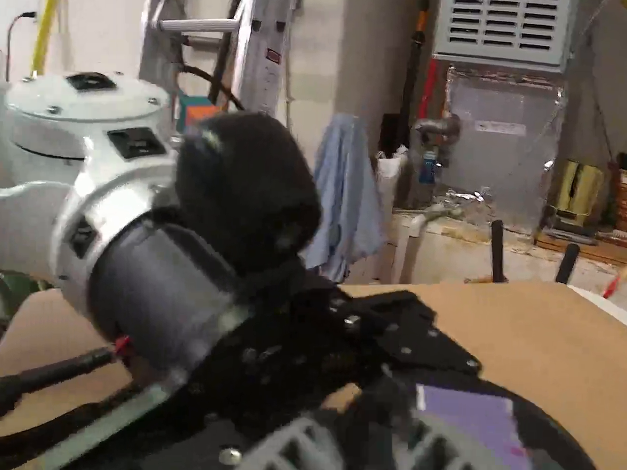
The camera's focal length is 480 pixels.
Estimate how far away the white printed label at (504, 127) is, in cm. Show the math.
Physical size ≈ 15.8 cm
Edge pixels: (473, 124), (526, 130)
Size in the image = sqrt((526 - 473)^2 + (130 - 124)^2) = 53 px
Distance from the camera = focal length * physical size / size in the image = 480 * 15.8 / 53 = 143.1 cm
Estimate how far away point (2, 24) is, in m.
2.04
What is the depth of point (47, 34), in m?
1.88
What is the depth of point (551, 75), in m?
1.24
